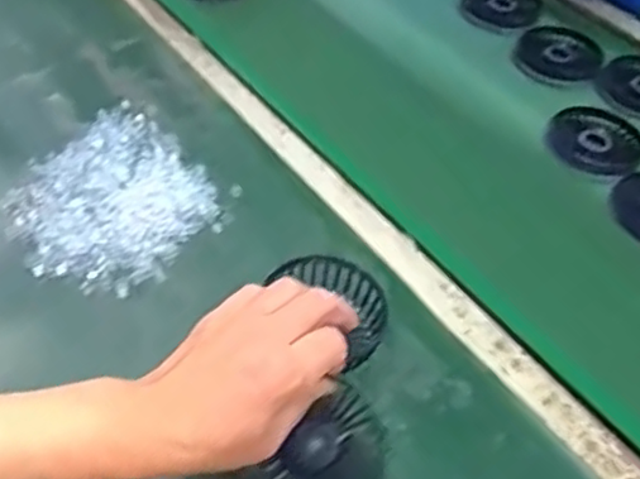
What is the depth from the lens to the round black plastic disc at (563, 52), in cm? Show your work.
Edge pixels: (517, 42), (599, 70)
Real span parallel to the image plane: about 9.1 cm
Span in pixels = sqrt((599 - 517)^2 + (70 - 42)^2) = 87 px
Focal length: about 770 px
Distance = focal length * real span / span in pixels = 770 * 9.1 / 87 = 80.5 cm
